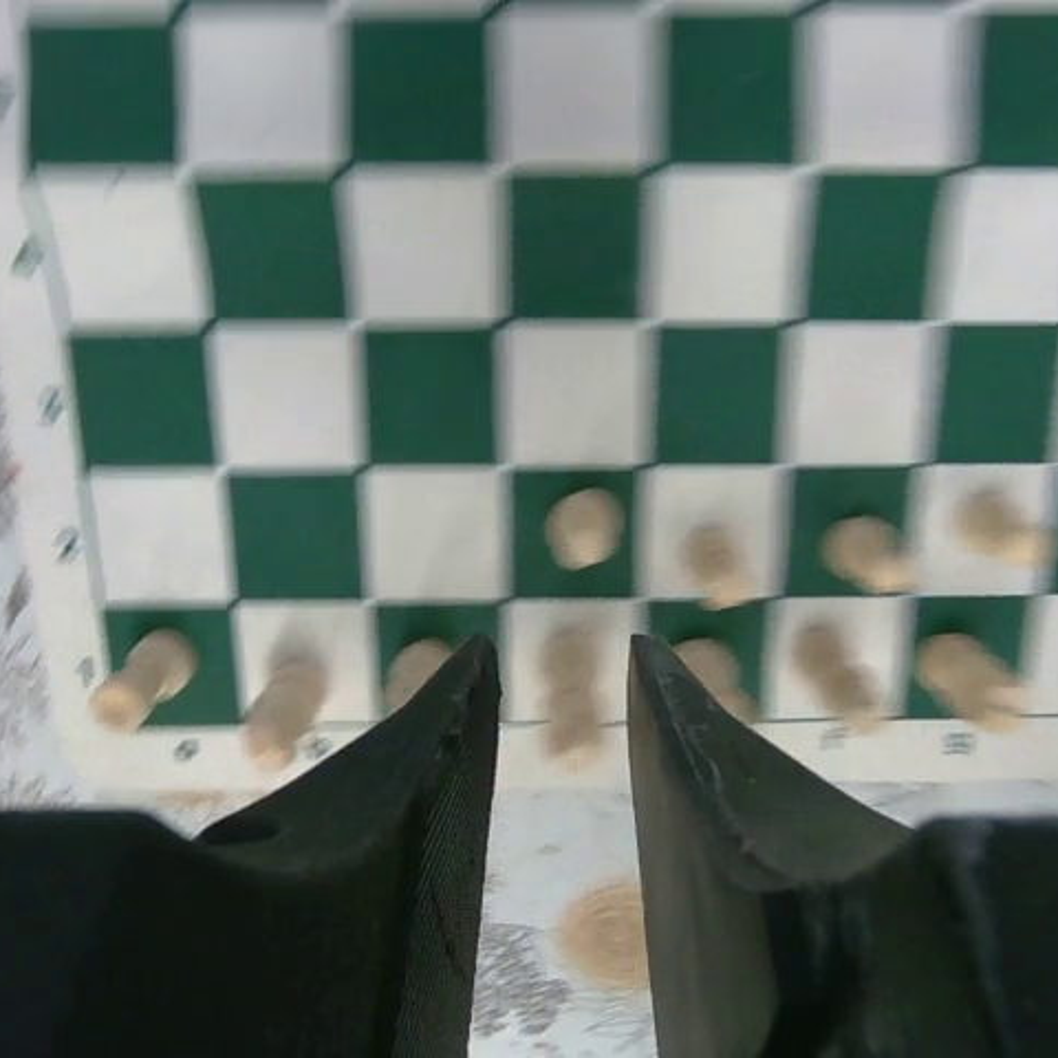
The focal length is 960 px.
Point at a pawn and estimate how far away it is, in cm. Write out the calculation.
Position in the image: (155, 673)
Edge pixels: (102, 723), (186, 638)
Size in pixels = √((186 − 102)² + (723 − 638)²) = 120 px
Actual size ≈ 3.3 cm
Depth = focal length × actual size ÷ size in pixels = 960 × 3.3 ÷ 120 = 26.4 cm
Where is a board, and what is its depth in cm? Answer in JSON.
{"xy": [779, 270], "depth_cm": 23.9}
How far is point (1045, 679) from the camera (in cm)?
27.1
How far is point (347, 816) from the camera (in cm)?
7.8
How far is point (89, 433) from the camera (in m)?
0.247
